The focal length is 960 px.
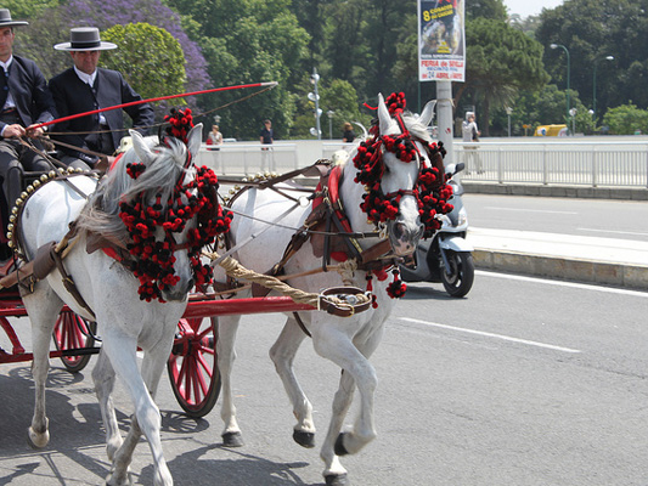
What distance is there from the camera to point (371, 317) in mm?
5707

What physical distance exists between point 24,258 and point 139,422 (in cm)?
213

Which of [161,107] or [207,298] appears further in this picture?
[161,107]

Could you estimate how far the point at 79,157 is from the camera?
24.3 feet

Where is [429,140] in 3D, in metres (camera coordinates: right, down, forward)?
(0.61, -0.59, 5.52)

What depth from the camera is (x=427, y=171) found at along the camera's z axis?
5.34 m

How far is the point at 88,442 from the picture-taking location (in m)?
6.59

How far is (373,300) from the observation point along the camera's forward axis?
5528 millimetres

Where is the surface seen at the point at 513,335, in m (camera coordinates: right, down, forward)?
(1.90, 0.93, 9.59)

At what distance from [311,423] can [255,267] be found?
1.12 metres

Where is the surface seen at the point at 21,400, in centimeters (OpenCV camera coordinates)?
(-242, 126, 765)

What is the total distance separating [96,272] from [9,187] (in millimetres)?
1934

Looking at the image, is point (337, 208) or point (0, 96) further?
point (0, 96)

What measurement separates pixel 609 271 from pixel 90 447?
7.75 m

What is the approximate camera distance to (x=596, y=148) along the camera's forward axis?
24.3 m

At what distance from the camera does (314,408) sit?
23.8 feet

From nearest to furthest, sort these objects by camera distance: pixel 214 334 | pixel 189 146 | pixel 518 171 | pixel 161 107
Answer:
pixel 189 146 → pixel 214 334 → pixel 518 171 → pixel 161 107

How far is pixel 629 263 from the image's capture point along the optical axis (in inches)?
480

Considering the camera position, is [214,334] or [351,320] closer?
[351,320]

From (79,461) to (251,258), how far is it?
175cm

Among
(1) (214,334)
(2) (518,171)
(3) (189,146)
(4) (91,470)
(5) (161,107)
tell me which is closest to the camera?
(3) (189,146)

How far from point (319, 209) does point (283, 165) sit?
1087 inches

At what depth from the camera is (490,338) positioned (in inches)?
375
